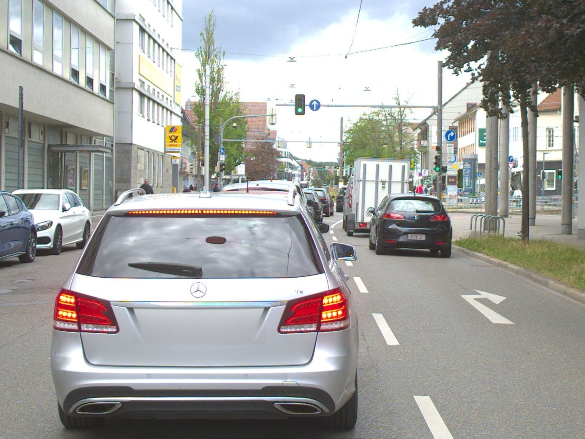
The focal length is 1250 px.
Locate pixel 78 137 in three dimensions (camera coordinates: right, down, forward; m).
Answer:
(-8.96, -3.41, 52.44)

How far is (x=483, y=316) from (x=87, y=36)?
37.3 meters

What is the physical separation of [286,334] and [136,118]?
59.3 meters

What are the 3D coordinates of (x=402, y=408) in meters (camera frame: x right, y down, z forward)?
(0.77, 1.32, 8.81)

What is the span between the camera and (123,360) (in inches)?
267

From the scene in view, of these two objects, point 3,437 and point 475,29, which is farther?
point 475,29

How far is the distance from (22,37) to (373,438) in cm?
3540

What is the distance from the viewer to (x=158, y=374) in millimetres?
6770

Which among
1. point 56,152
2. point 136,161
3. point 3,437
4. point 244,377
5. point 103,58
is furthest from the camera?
point 136,161

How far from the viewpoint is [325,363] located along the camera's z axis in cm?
682

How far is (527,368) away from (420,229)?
56.3ft

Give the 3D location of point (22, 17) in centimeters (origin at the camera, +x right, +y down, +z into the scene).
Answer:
(-838, -623, 3882)

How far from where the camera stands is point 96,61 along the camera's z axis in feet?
170

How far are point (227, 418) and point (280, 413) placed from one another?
29 centimetres

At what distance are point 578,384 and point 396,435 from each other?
2.86 meters

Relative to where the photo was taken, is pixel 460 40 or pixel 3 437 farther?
pixel 460 40

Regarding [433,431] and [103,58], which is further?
[103,58]

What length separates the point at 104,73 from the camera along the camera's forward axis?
53957 mm

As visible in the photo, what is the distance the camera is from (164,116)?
74336mm

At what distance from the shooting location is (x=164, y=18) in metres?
73.1

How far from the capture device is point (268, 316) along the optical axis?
22.0 feet

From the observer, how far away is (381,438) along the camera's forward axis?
7.67 metres

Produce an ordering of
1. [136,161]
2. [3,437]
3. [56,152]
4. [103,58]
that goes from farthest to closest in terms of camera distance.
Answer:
[136,161] → [103,58] → [56,152] → [3,437]
